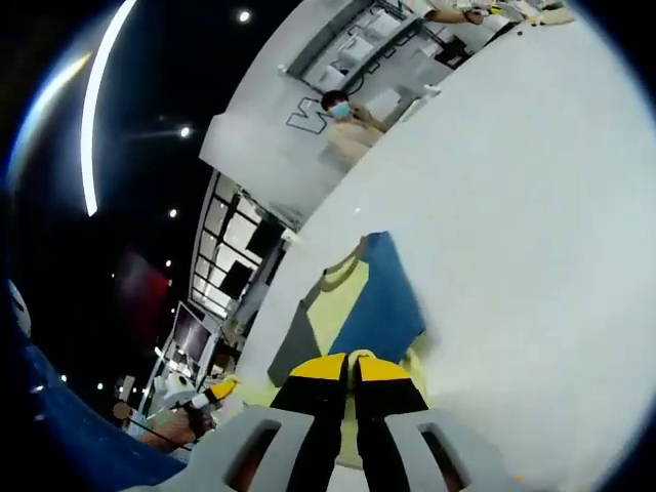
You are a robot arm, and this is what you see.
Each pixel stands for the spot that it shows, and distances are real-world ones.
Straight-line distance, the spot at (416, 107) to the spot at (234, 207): 3885 mm.
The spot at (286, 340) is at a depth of 434 mm.
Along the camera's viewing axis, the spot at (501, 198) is 164 mm out.
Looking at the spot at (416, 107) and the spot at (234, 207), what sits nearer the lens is the spot at (416, 107).
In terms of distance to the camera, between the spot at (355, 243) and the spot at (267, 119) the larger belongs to the spot at (267, 119).
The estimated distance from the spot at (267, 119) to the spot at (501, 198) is 2946 mm.
